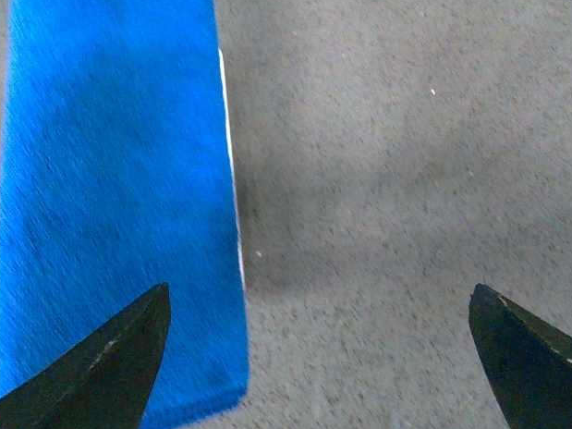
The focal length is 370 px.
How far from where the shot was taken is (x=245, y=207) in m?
0.32

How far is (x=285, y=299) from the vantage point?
289 millimetres

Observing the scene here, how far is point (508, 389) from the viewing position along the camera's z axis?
0.277ft

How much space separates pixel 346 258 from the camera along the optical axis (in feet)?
0.98

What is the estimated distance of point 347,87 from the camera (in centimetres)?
35.2

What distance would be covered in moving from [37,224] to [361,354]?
22.4 cm

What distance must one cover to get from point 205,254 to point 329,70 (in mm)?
253

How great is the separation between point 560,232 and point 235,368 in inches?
11.15

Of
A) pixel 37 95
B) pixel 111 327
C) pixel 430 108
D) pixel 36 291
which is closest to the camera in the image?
pixel 111 327

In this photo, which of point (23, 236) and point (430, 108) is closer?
point (23, 236)

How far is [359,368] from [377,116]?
0.22 meters

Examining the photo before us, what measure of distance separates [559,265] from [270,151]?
253 millimetres

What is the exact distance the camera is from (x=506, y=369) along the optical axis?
0.279ft

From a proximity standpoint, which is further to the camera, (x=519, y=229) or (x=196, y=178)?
(x=519, y=229)

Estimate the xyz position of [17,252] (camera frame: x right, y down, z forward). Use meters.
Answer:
(-0.109, 0.015, 0.146)

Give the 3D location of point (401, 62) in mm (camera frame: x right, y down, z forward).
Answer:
(112, -147, 360)

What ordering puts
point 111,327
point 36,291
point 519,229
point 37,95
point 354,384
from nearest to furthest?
point 111,327
point 36,291
point 37,95
point 354,384
point 519,229

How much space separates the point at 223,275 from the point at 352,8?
332 millimetres

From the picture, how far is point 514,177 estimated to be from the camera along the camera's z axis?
31.6cm

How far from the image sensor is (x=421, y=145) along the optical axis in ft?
1.08

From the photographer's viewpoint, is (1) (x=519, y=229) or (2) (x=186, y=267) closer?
(2) (x=186, y=267)

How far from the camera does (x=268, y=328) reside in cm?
28.1

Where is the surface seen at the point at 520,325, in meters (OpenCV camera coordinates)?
(0.053, 0.025, 0.082)
